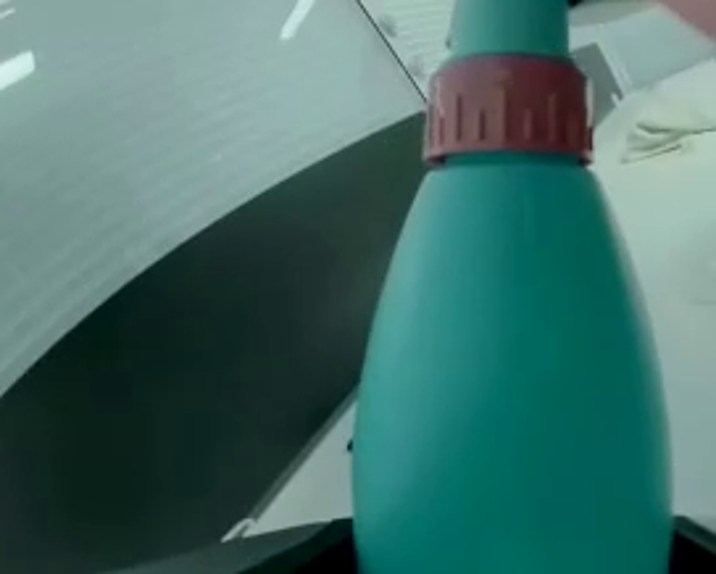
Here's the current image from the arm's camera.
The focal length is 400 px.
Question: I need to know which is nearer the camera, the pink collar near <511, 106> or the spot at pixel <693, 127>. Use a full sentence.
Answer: Of the pink collar near <511, 106> and the spot at pixel <693, 127>, nearest the camera position is the pink collar near <511, 106>.

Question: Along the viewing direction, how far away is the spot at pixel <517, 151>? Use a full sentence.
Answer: By my estimate, the spot at pixel <517, 151> is 5.8 cm from the camera.

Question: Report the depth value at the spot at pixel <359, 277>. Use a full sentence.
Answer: The photo places the spot at pixel <359, 277> at a depth of 51.2 cm.

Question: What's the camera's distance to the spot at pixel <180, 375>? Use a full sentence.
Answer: In camera coordinates, the spot at pixel <180, 375> has a depth of 39.1 cm.

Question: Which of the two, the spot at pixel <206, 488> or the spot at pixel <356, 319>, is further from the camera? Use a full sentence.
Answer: Between the spot at pixel <206, 488> and the spot at pixel <356, 319>, the object deeper in the scene is the spot at pixel <356, 319>.

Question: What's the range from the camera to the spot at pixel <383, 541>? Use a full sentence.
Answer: From the viewpoint of this photo, the spot at pixel <383, 541> is 6.2 cm away.

